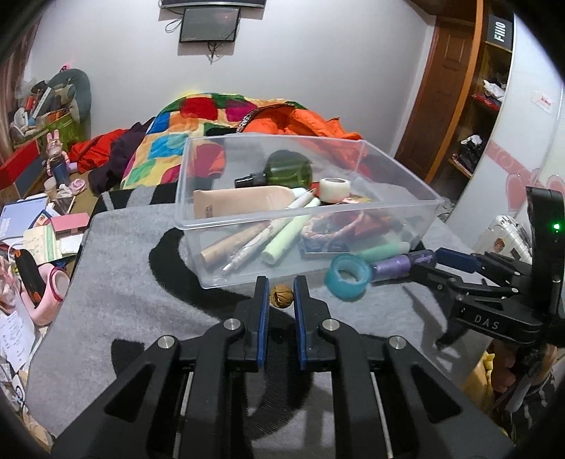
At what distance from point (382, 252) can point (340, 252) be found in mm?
47

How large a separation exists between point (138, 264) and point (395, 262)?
24.1 centimetres

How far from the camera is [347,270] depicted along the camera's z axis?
0.195m

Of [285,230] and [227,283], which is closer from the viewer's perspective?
[285,230]

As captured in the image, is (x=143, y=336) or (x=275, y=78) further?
(x=275, y=78)

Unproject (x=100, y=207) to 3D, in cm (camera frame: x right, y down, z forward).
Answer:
(-23.5, -2.6, 20.6)

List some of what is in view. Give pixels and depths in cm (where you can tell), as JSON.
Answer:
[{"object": "small brown walnut", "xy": [281, 297], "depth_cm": 11.7}, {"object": "teal tape ring", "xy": [348, 277]}, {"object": "clear plastic bin", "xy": [403, 212]}]

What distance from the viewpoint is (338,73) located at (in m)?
1.504

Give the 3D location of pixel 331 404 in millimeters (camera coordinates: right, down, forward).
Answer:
(31, 114, 103)

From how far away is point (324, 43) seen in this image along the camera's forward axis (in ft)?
4.177

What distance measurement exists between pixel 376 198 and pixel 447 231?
14.7cm

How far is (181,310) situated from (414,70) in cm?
270.5

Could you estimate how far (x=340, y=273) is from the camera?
0.194m

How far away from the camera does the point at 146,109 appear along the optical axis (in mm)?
1251

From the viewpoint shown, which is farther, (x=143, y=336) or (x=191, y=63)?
(x=191, y=63)

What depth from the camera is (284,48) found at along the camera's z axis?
4.105 feet

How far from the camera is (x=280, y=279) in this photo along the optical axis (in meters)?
0.182

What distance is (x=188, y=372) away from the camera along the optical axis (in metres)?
0.061
